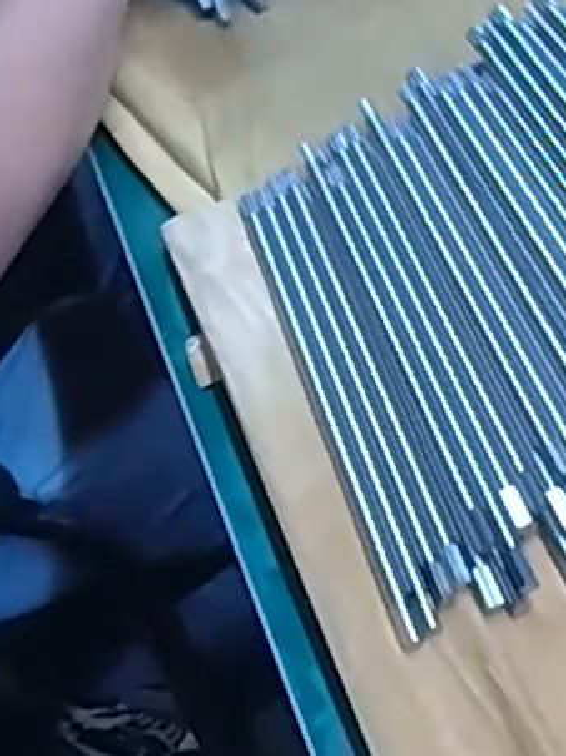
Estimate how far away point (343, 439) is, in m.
0.45
